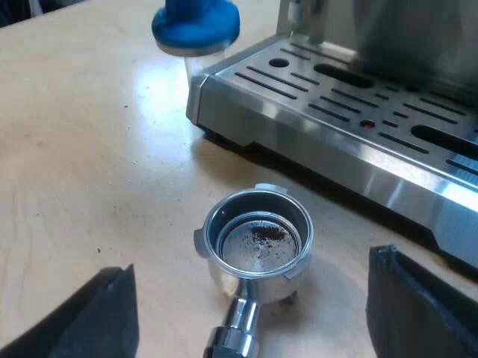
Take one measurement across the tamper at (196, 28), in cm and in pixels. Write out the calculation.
Physical size ≈ 5.0 cm
Edges: (151, 28), (239, 28)
Size in the image = 239 − 151 = 88 px
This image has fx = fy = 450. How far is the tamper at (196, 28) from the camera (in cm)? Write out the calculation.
Distance = focal length × physical size / size in the image = 450 × 5.0 / 88 = 25.6 cm
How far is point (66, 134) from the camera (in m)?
0.43
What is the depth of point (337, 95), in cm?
36.8
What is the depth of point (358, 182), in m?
0.32
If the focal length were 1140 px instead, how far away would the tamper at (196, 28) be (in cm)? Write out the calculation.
Distance = focal length × physical size / size in the image = 1140 × 5.0 / 88 = 64.8 cm
